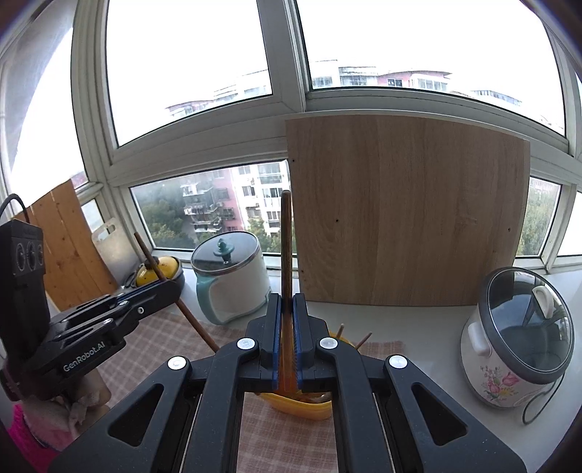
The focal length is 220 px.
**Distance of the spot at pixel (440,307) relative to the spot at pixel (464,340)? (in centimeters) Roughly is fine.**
Around 14 cm.

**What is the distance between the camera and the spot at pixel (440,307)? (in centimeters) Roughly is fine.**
Estimated at 43 cm.

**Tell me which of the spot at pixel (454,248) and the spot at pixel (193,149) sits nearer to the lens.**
That's the spot at pixel (454,248).

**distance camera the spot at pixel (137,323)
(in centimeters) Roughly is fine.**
Maybe 12 cm.

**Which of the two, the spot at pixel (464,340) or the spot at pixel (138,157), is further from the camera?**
The more distant is the spot at pixel (138,157).

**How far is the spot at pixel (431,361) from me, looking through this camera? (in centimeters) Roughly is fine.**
I'd estimate 33 cm.

